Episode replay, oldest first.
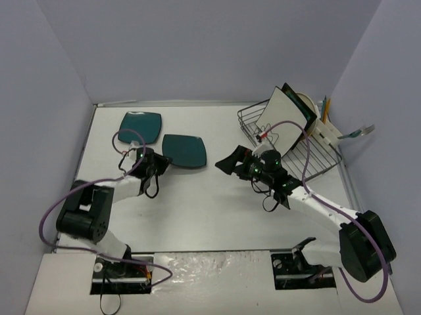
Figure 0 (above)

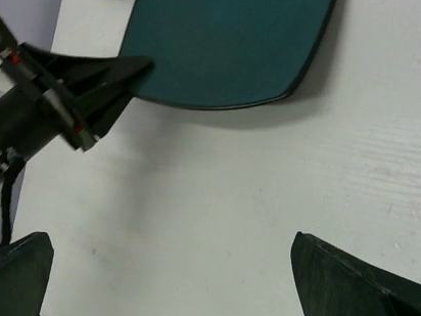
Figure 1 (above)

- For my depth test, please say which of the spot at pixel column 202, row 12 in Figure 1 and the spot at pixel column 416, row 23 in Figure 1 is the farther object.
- The spot at pixel column 202, row 12 in Figure 1.
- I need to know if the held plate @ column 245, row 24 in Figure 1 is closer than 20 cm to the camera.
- No.
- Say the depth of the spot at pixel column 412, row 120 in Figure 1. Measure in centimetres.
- 25.4 cm.
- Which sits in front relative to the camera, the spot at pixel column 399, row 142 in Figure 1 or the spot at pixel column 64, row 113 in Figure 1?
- The spot at pixel column 399, row 142 in Figure 1.
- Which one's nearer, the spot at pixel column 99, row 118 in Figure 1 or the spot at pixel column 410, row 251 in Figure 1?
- The spot at pixel column 410, row 251 in Figure 1.
